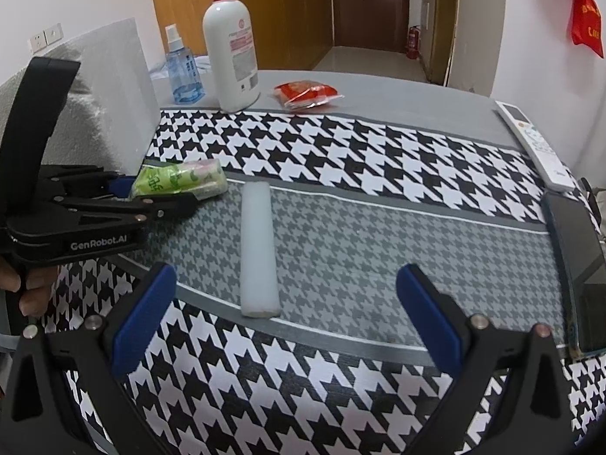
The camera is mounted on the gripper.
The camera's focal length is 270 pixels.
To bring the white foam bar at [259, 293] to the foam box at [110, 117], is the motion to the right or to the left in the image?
left
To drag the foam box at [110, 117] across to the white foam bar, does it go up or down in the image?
down
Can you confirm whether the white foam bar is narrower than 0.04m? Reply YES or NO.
YES
